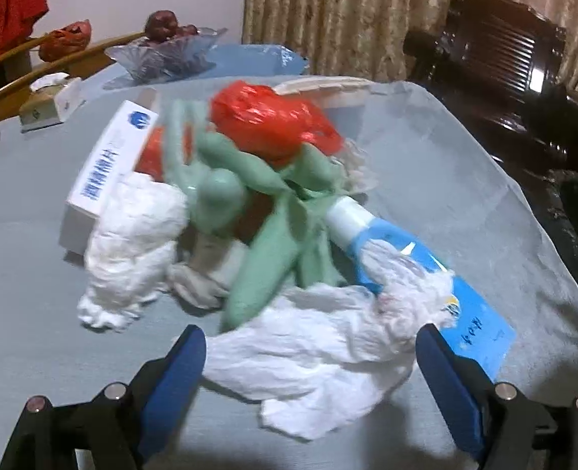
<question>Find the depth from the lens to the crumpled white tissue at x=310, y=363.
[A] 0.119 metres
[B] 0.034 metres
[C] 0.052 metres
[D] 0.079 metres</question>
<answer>[A]</answer>
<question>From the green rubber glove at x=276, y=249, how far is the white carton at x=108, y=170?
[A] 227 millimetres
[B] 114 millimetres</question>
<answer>[B]</answer>
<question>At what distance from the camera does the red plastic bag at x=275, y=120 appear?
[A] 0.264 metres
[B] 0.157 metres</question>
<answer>[B]</answer>
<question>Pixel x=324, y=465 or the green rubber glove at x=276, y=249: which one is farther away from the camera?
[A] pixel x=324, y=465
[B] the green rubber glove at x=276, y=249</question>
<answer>[B]</answer>
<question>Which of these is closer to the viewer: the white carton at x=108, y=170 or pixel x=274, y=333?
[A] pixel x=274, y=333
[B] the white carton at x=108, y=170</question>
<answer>[A]</answer>
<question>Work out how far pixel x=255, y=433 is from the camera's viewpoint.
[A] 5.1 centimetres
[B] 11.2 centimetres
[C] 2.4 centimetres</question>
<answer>[B]</answer>
